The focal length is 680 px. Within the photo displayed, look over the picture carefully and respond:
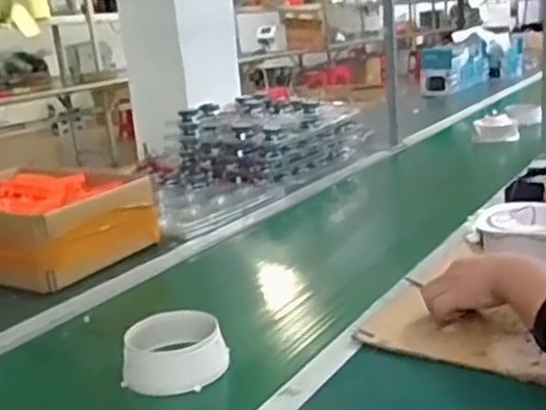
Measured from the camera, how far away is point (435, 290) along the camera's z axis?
0.81 meters

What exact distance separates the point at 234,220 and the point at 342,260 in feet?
2.06

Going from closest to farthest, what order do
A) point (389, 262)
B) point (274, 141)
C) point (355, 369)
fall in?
point (355, 369) < point (274, 141) < point (389, 262)

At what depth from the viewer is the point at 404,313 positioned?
0.85 metres

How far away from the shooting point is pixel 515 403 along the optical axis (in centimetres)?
65.1

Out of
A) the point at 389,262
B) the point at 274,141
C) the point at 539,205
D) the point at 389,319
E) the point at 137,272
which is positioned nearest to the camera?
the point at 389,319

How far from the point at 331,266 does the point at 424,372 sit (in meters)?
1.18

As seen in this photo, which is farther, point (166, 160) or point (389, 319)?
point (166, 160)

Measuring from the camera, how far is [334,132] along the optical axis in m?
1.79

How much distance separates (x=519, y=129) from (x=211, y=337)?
56.10 inches

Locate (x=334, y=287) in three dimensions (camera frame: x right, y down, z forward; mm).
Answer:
(177, 238, 1928)

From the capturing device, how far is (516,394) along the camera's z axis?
26.34 inches

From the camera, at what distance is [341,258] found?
6.262 ft

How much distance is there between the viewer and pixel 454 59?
2.72 m

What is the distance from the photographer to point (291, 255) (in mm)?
1829

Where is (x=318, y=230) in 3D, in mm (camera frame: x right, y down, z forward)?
(125, 71, 1853)

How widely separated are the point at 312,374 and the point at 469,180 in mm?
1401

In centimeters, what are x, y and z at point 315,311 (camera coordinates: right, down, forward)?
(12.1, 30.4, 192.1)

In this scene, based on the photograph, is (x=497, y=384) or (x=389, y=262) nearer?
(x=497, y=384)

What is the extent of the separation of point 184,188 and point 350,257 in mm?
579

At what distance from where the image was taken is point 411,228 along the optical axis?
2007mm

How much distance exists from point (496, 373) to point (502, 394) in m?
0.04

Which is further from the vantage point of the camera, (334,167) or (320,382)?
(334,167)
